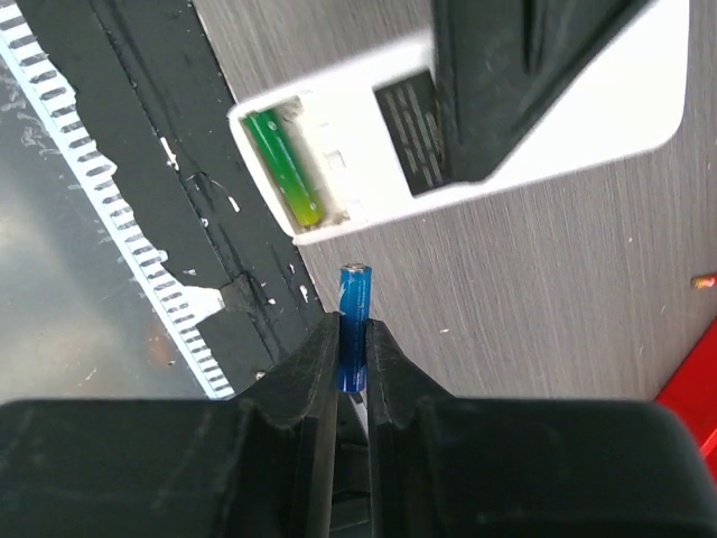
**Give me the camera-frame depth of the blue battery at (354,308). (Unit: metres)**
0.142 m

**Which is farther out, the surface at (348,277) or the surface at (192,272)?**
the surface at (192,272)

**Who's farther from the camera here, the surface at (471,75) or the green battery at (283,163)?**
the green battery at (283,163)

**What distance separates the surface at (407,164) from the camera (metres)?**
0.139 m

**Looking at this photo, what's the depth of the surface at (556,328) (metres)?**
0.432 m

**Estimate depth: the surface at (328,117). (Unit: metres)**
0.135 m

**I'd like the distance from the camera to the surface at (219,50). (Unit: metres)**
0.301 m

